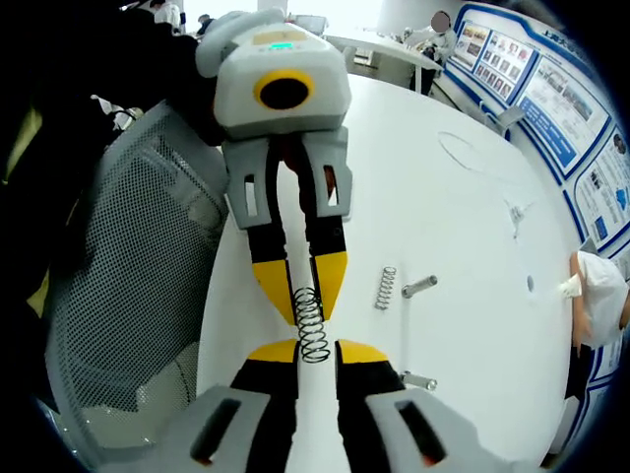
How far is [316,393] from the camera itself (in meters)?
0.179

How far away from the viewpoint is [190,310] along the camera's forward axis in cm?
21.6

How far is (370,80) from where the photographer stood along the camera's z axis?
0.525 m

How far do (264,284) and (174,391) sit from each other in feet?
0.664

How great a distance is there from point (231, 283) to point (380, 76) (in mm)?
3336

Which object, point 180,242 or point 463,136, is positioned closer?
point 180,242

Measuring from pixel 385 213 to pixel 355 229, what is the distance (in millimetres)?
55

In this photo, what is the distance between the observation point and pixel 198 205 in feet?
0.769

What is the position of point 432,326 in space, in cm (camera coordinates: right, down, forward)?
(14.5, 10.6, 22.1)

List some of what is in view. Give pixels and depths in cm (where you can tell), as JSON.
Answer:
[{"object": "pin", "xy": [418, 287], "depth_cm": 20.3}, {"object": "loose spring", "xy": [386, 287], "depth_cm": 23.7}, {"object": "mesh chair", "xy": [128, 247]}]

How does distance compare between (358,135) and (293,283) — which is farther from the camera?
(358,135)

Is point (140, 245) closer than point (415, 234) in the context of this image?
Yes

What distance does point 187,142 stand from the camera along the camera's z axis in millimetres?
192

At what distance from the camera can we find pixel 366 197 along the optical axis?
0.292 m

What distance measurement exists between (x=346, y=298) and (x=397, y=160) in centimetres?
26.7

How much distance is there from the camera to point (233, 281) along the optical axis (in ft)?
0.726

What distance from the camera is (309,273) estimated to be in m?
0.236

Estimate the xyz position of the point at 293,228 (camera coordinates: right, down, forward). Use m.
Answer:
(-0.031, -0.019, 0.257)
